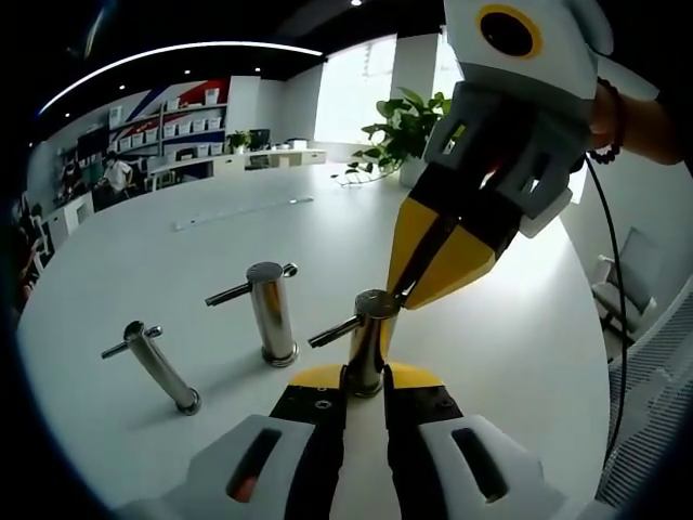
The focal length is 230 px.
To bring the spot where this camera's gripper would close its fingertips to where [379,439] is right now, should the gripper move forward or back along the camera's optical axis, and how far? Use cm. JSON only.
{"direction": "back", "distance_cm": 1.9}

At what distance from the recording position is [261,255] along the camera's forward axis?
252 mm

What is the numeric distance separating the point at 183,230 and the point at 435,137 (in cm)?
38.5

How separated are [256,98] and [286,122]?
1040mm

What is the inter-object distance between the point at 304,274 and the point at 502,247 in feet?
0.612

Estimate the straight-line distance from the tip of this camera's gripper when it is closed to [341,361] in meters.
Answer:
0.032

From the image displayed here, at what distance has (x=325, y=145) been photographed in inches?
144.72

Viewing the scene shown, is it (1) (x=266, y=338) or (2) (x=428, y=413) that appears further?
(1) (x=266, y=338)

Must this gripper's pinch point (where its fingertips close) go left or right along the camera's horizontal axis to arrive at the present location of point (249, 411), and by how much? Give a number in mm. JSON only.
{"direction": "left", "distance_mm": 67}

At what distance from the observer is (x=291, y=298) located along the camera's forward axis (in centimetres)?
19.3

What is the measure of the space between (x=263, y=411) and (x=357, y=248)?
22.3 centimetres

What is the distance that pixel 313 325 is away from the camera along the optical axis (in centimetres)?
16.9

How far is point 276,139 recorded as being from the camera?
473.1 centimetres

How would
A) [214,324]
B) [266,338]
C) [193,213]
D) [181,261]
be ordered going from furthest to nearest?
[193,213] > [181,261] > [214,324] > [266,338]

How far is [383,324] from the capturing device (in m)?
0.093

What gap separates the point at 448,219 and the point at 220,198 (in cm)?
54.0

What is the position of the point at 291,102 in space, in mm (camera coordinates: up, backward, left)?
(3663, -4087, 1549)

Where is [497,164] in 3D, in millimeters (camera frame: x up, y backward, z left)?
(53, -97, -73)

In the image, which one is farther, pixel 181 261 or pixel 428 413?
pixel 181 261

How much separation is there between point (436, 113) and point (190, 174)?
466.3 centimetres

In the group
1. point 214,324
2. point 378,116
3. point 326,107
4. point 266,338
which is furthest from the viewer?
point 326,107

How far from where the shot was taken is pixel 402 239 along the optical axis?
0.107 m

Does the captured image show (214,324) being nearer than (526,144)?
No

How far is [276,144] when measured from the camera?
333.3cm

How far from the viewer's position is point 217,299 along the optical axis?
0.294 ft

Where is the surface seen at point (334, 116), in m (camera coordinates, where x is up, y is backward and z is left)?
(2.553, -3.364, 0.450)

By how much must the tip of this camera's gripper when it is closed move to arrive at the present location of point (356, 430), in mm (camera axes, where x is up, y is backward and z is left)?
(-32, 15, 5)
